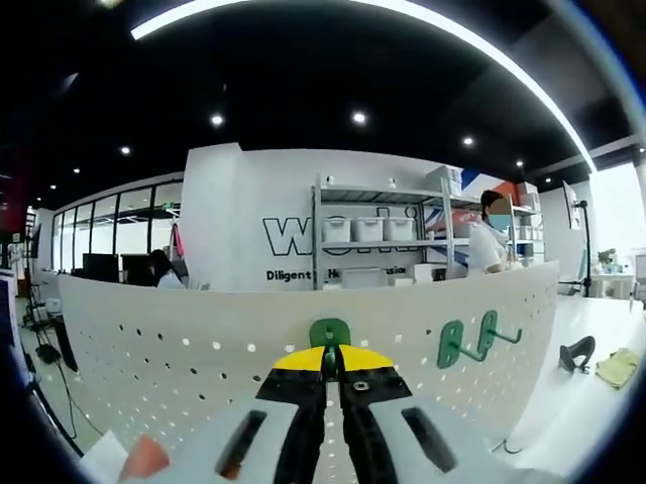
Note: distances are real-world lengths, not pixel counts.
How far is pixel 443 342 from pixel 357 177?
273.3cm

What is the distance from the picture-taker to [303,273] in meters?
2.516

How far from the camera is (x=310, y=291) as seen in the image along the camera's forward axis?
131 millimetres

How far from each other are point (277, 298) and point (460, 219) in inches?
126.66

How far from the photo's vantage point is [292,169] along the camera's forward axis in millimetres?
2557

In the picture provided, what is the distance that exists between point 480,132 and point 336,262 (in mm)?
2863

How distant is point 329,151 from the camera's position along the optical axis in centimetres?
265.0

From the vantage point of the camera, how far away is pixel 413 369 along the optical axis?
13.9 cm

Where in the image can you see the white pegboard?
(151, 353)

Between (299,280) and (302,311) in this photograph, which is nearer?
(302,311)

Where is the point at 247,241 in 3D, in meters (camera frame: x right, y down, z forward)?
(-0.957, -0.065, 2.410)

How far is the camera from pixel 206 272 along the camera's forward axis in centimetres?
215.5

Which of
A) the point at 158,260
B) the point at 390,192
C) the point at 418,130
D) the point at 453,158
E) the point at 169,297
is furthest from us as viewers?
the point at 453,158

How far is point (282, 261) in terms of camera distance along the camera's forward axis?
2.482m

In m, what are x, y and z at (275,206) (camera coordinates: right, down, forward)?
(-0.646, -0.494, 2.497)

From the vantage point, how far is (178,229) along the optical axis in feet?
6.476

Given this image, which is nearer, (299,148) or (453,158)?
(299,148)

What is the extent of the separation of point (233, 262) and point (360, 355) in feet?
8.131
